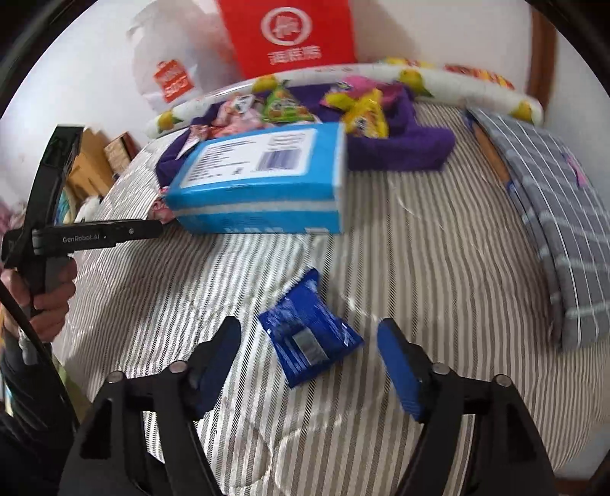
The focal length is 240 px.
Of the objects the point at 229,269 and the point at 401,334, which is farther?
the point at 229,269

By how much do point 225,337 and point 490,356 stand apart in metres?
0.169

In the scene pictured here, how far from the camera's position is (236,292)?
0.585 feet

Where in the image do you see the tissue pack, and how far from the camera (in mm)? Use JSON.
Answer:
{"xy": [263, 179], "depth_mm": 155}

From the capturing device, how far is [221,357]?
85 millimetres

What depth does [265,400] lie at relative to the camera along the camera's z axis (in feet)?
0.440

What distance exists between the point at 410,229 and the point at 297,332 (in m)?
0.124

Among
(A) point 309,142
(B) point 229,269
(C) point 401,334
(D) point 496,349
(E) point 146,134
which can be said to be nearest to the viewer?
(C) point 401,334

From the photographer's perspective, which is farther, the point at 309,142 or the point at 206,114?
the point at 206,114

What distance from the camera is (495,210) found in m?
0.177

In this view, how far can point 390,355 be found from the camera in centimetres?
9.2

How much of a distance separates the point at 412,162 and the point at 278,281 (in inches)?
6.80

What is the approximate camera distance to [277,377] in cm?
14.1

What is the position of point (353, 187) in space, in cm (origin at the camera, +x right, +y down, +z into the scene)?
(4.2, -6.9, 21.8)

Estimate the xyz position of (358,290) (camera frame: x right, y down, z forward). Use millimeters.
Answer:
(35, 22, 164)

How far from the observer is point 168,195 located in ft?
0.580

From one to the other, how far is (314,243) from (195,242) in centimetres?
12.3

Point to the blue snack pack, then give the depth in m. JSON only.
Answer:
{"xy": [309, 336], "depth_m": 0.136}

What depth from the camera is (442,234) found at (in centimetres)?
17.5
